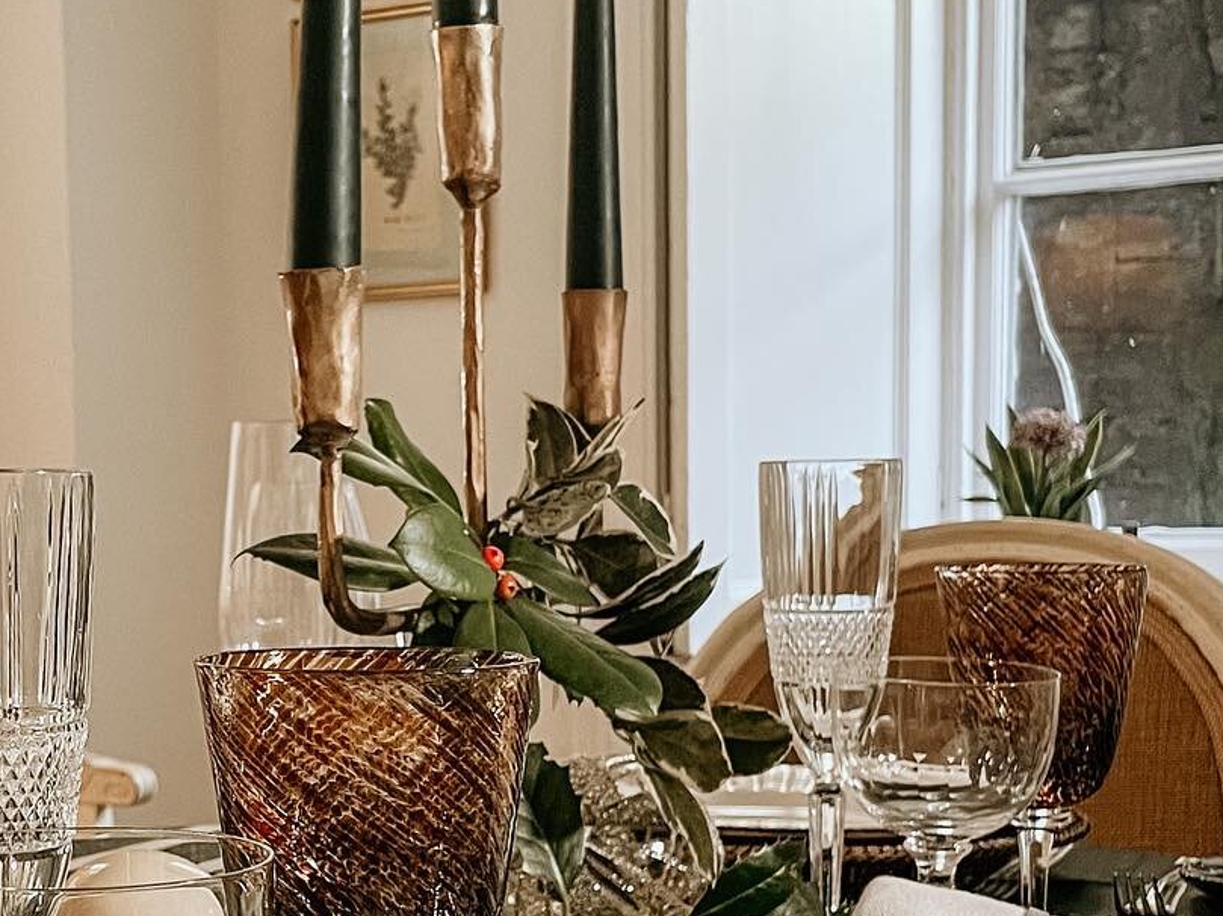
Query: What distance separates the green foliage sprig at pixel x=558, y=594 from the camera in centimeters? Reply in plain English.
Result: Close to 96.4 centimetres.
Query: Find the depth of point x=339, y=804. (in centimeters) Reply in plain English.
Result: Approximately 74.3 centimetres.
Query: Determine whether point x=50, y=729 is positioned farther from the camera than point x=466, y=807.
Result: yes
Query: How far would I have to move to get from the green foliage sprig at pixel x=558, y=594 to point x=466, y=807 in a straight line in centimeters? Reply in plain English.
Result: It's about 23.0 centimetres.
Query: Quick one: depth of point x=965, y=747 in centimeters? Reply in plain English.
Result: Maybe 99.6 centimetres.
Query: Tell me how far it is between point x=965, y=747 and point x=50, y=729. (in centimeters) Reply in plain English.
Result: I get 26.9 centimetres.
